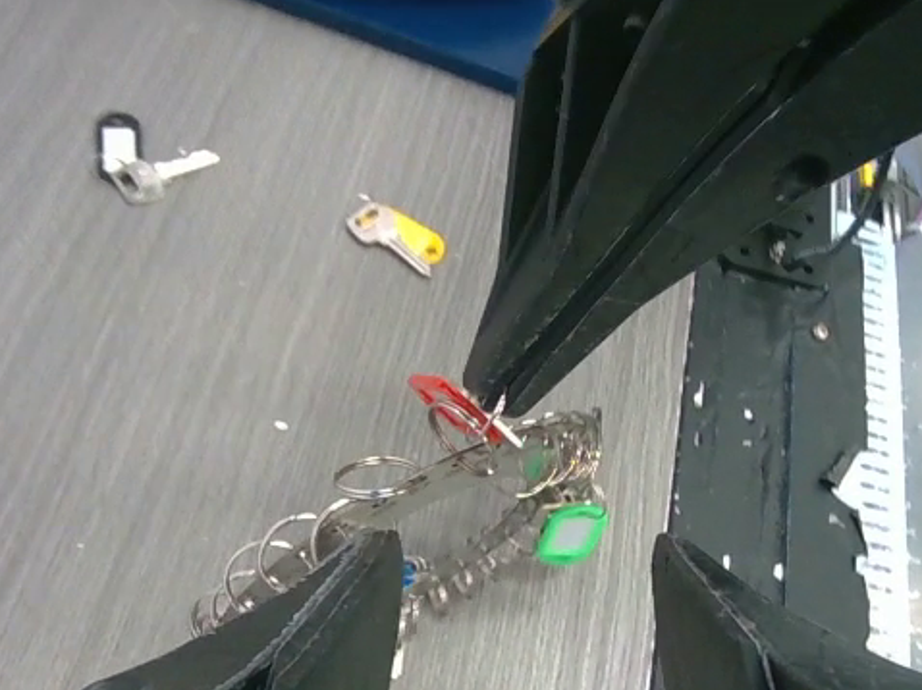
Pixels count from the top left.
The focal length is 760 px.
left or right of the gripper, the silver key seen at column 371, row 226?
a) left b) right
a) left
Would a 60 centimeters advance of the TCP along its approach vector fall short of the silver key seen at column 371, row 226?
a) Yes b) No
b) No
